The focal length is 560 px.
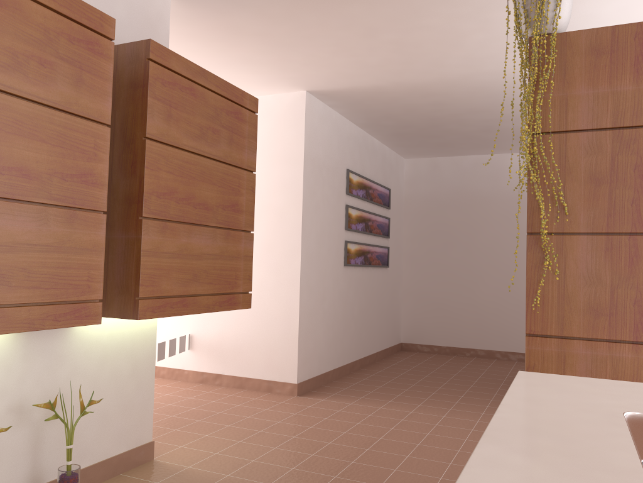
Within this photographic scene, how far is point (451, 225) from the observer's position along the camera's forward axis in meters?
7.05

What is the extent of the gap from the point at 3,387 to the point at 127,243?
0.73m

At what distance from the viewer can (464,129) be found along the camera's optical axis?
5.74 metres

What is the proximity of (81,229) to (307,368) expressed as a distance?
2.95 meters

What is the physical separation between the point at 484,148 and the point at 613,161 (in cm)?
459

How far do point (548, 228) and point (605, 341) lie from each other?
1.54ft

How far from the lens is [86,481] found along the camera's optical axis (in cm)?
255

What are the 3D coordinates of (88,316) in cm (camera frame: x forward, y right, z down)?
(209, -88, 28)

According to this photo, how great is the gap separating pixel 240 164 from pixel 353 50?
50.7 inches

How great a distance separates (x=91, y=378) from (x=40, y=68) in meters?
1.40

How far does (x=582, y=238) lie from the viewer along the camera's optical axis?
2138mm

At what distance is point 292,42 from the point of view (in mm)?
3626

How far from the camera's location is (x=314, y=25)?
3.36 m

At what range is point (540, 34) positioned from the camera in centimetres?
223

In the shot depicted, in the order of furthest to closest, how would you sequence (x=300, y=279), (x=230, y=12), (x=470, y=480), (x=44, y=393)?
(x=300, y=279), (x=230, y=12), (x=44, y=393), (x=470, y=480)

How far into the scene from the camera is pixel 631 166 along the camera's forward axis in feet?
6.83

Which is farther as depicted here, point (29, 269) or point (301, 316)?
point (301, 316)

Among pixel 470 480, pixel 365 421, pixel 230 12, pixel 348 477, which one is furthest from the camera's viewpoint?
pixel 365 421

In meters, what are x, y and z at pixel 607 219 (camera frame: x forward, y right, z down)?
(2.11, 1.08, -0.08)

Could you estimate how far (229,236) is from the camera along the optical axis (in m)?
2.94

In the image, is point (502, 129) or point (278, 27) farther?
point (502, 129)

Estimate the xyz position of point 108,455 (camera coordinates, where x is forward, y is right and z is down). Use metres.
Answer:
(2.67, -1.02, 1.02)

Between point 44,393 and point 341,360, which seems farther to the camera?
point 341,360
